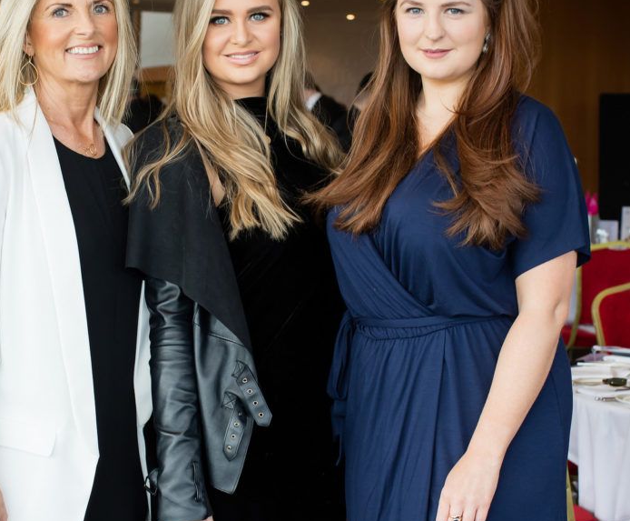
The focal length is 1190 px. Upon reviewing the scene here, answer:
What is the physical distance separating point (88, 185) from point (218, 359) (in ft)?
1.28

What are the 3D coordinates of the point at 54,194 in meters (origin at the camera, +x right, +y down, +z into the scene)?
(-0.45, -0.11, 2.04)

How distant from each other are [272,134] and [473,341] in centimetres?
59

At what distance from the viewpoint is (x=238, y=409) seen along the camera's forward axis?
2.14m

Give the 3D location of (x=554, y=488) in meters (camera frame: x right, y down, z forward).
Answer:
(0.42, 0.40, 2.09)

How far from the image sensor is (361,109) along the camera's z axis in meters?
2.26

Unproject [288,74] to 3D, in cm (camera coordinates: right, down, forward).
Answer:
(-5, -37, 234)

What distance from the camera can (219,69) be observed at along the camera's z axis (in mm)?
2247

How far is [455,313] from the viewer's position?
2046 millimetres

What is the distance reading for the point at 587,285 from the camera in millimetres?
6964

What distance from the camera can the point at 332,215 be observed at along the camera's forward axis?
2.15m

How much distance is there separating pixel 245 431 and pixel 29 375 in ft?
1.32

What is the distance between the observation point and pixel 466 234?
1.98 metres

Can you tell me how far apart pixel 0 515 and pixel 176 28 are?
960mm

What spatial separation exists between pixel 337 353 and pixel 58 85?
716 millimetres

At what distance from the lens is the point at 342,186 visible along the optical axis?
84.0 inches

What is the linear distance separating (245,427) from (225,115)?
0.58 m

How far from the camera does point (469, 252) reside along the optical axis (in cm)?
199
